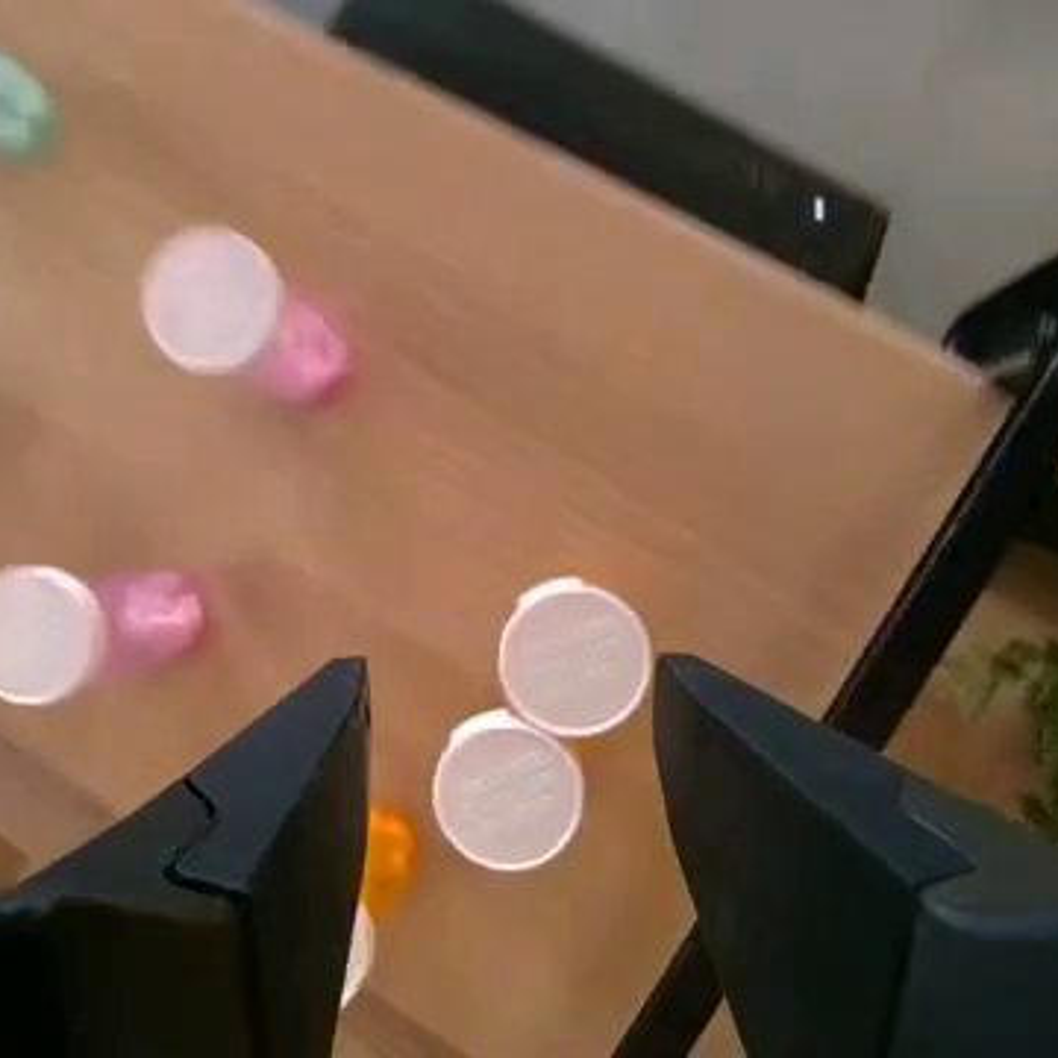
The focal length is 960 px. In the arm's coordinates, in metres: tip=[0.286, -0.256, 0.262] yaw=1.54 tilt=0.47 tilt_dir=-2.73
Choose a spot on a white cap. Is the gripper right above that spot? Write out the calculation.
White cap: pixel (577, 648)
Where the gripper would land: (567, 659)
Error right in the picture: about 0.002 m
Error up in the picture: about 0.002 m
Picture right, in the arm's axes = (cos(yaw), sin(yaw)) = (cos(1.54), sin(1.54)) = (0.031, 1.000)
Picture up, in the arm's axes = (-sin(yaw), cos(yaw)) = (-1.000, 0.031)
Move = error right * picture right + error up * picture up = 0.002 * (0.031, 1.000) + 0.002 * (-1.000, 0.031) = (-0.002, 0.002) m
Goal = tip + move = (0.286, -0.256) + (-0.002, 0.002) = (0.284, -0.254) m
Distance to move = sqrt((-0.002)^2 + 0.002^2) = 0.003 m
Lined up (within 0.02 m)? 0.003 < 0.02, so yes
